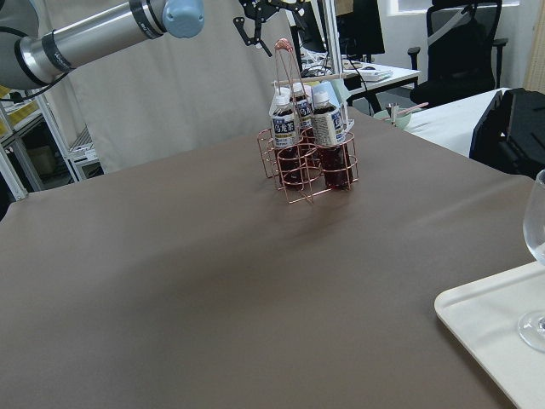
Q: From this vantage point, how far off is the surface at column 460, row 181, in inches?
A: From the lens, the surface at column 460, row 181 is about 31.5 in away.
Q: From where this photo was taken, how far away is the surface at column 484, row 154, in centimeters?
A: The range from the camera to the surface at column 484, row 154 is 87.4 cm.
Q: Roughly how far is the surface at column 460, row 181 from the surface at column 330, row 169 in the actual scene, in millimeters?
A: A string stretched from the surface at column 460, row 181 to the surface at column 330, row 169 would measure 265 mm.
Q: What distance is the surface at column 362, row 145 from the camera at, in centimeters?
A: The surface at column 362, row 145 is at a depth of 109.7 cm.
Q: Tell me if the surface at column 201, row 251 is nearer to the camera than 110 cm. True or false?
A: true
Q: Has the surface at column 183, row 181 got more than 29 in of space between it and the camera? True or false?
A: true
